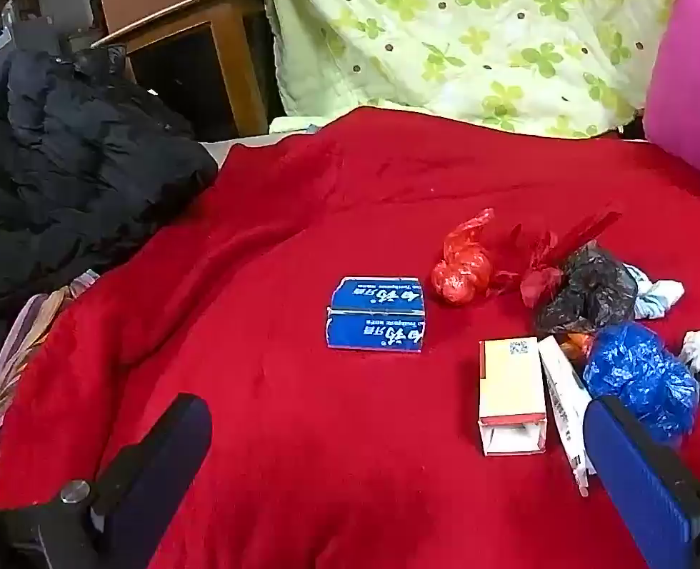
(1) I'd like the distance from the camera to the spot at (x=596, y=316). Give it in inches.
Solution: ~13.3 in
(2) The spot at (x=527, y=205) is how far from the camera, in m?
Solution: ~0.569 m
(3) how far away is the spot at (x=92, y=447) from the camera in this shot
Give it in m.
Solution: ~0.376 m
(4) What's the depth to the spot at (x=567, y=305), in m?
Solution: ~0.364 m
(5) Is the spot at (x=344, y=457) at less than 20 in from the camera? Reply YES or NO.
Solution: YES
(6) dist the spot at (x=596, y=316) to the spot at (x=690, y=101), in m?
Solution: ~0.501 m
